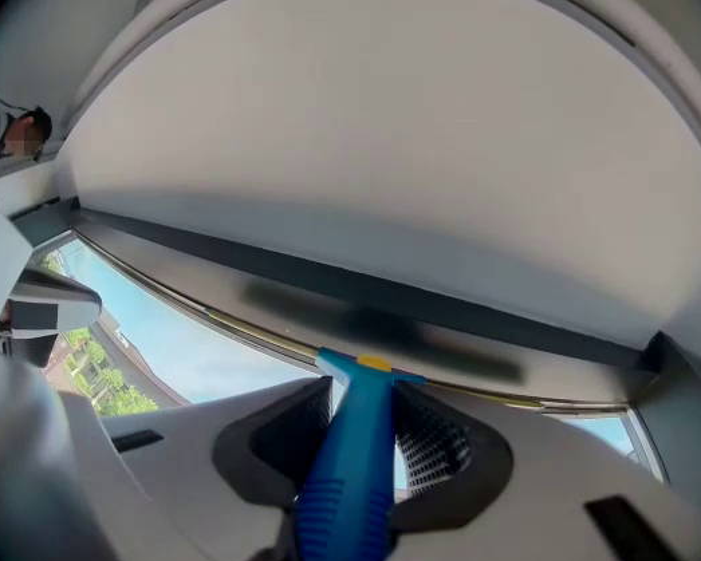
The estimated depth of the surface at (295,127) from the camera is 14 cm.
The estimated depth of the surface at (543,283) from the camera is 14 cm.
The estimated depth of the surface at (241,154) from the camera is 17 cm.
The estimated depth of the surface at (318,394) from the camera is 8 cm.
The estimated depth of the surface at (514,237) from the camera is 13 cm.
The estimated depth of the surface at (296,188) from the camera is 17 cm.
